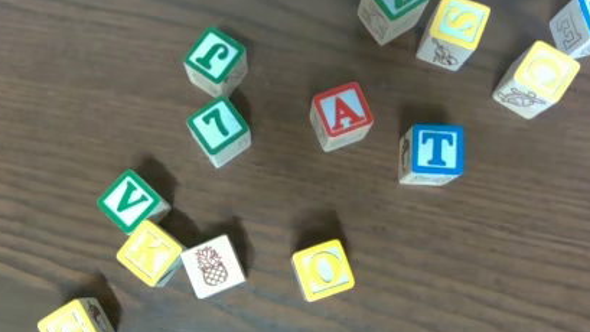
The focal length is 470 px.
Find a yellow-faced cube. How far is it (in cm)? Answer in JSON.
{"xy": [320, 263], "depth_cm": 27.5}
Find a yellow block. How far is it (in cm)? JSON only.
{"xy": [547, 70], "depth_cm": 27.9}
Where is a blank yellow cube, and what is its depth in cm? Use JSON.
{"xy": [77, 329], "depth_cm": 28.1}
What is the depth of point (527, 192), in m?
0.30
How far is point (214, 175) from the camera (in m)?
0.32
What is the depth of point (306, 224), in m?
0.31
